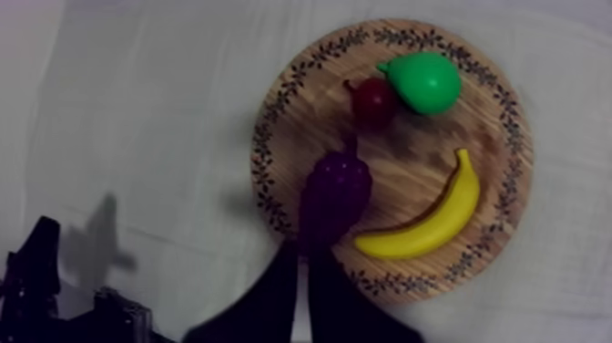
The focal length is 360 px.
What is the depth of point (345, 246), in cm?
36.6
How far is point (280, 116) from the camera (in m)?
0.387
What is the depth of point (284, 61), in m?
0.397
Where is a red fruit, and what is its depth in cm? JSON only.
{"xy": [374, 100], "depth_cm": 33.5}
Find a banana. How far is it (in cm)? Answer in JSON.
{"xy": [404, 243], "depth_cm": 32.9}
